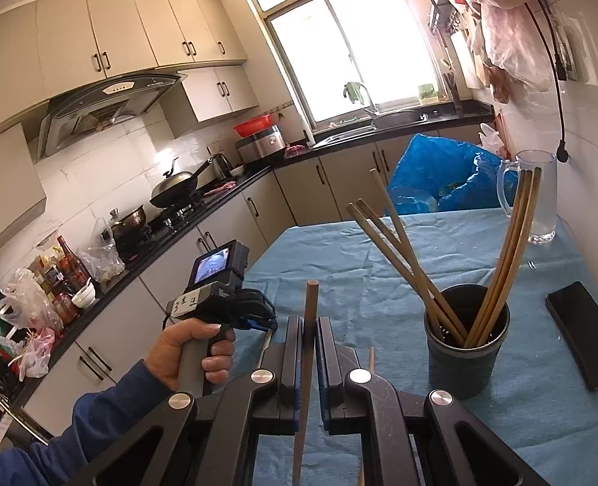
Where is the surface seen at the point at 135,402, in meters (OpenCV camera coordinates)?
(-0.186, 0.177, 0.216)

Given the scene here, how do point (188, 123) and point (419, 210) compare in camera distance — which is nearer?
point (419, 210)

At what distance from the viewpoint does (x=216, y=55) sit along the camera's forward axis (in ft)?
5.161

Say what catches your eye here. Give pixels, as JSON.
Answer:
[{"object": "blue cloth", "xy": [524, 387]}, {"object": "dark holder", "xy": [466, 344]}]

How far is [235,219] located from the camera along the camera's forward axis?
1.447 metres

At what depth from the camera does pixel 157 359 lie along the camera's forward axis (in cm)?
23.6

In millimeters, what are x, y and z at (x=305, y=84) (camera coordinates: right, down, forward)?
(46, -1348, 1955)

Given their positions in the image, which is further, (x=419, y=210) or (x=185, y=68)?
(x=185, y=68)

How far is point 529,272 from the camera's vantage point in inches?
11.44

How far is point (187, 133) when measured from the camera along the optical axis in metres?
1.771

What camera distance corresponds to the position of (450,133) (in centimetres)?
116.4

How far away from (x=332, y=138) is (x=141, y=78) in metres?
1.362

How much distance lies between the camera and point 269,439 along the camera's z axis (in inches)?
9.73

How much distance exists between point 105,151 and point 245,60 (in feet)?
4.579

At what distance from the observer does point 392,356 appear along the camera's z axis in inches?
11.60

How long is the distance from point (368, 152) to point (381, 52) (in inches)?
37.10

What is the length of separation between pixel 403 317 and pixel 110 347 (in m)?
1.028

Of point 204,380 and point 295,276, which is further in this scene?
point 295,276
